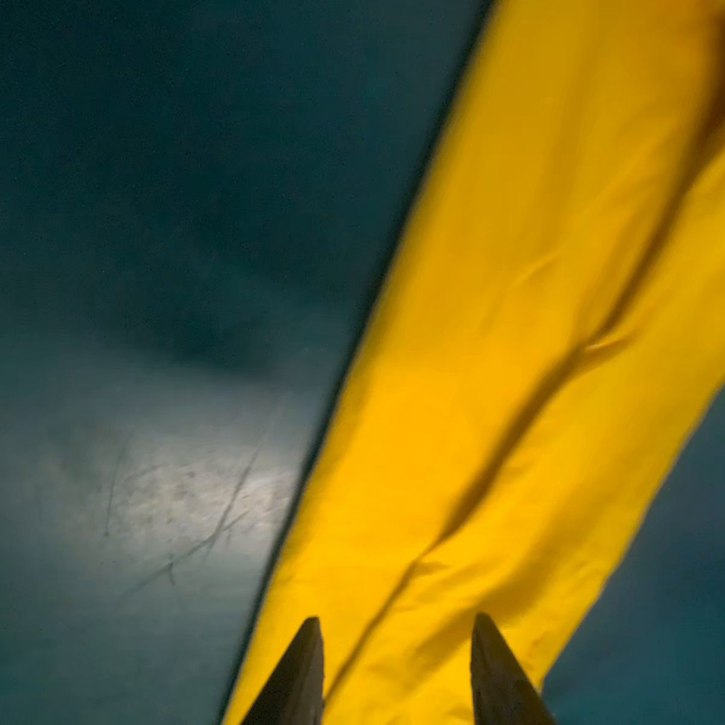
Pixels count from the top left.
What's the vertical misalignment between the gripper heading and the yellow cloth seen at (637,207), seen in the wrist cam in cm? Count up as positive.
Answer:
7.0
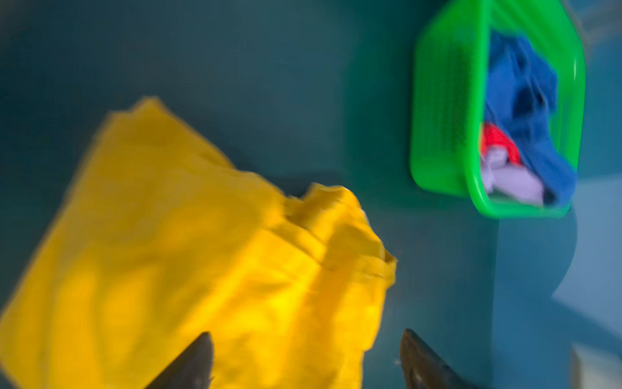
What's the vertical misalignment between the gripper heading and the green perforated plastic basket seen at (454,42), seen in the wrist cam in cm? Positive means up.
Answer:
12.7
